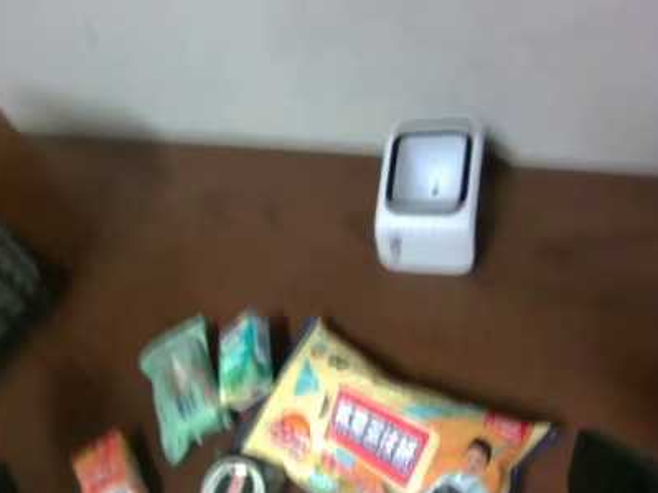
Operator: For my lab report, what is the width of the white scanner @ (436, 147)?
Robot: 0.087 m
Operator: longest dimension the white scanner @ (436, 147)
Robot: 0.144 m
Operator: Taking depth into account, what's the distance between the dark green packet @ (241, 492) and the white scanner @ (436, 147)?
Robot: 0.345 m
